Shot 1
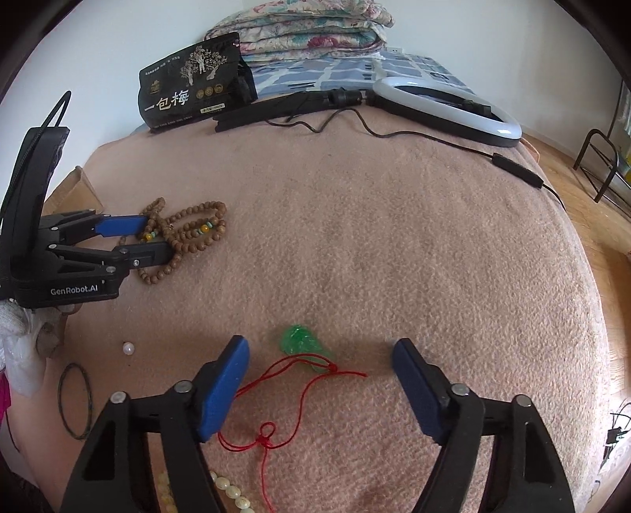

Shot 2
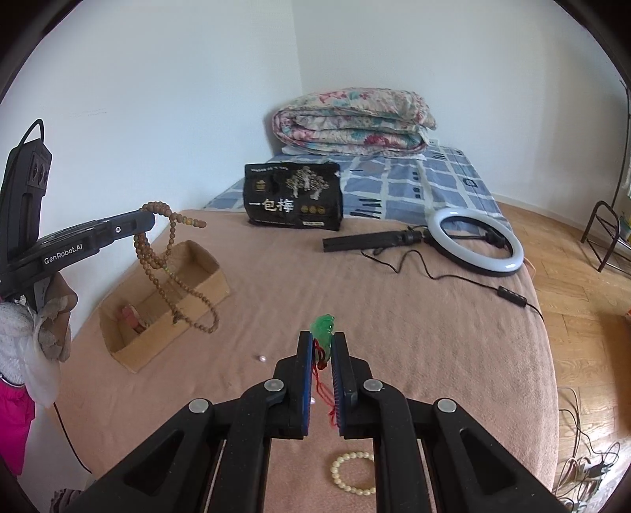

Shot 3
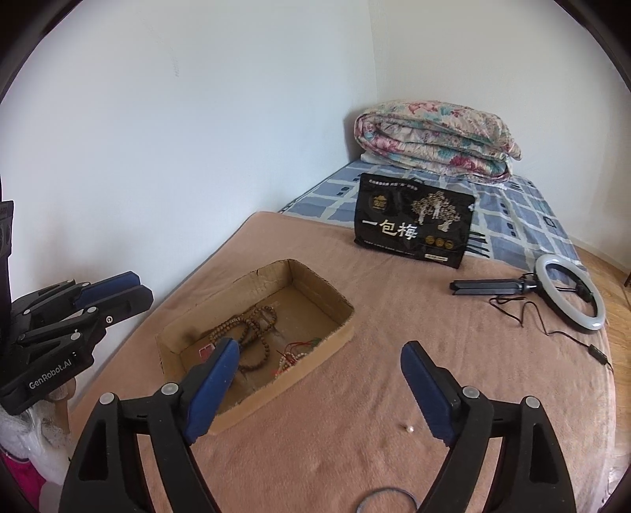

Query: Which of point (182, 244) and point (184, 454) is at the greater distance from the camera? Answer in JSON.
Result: {"estimate": "point (182, 244)"}
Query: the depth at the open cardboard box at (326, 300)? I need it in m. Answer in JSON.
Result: {"estimate_m": 0.371}
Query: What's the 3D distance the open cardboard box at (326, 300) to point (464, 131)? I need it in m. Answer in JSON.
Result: {"estimate_m": 0.891}
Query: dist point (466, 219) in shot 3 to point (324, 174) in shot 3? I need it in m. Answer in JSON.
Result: {"estimate_m": 0.656}
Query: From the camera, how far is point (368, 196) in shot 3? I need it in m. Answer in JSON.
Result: {"estimate_m": 0.460}
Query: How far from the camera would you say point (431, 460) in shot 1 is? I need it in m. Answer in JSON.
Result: {"estimate_m": 0.083}
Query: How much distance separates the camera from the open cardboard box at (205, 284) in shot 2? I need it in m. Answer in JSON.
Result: {"estimate_m": 0.372}
